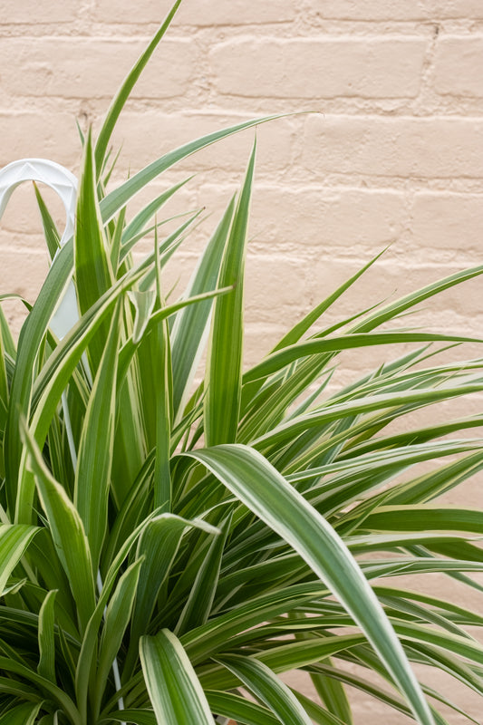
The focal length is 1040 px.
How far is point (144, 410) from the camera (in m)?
0.714
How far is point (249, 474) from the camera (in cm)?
59.9
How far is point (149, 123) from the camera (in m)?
1.138
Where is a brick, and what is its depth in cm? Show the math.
Position in the image: (319, 67)
Endpoints: (212, 67), (420, 67)
Apparent span = 420 - 212 = 208 px
Physical span ~ 22.0 cm
Distance from the camera = focal length * physical span / apparent span = 1040 * 22.0 / 208 = 110.0 cm
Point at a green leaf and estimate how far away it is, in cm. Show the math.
Position in the image: (229, 329)
Endpoints: (216, 443), (254, 144)
Apparent span = sqrt((254 - 216)**2 + (443 - 144)**2) = 301 px
Physical span ~ 20.0 cm
Distance from the camera = focal length * physical span / apparent span = 1040 * 20.0 / 301 = 69.1 cm
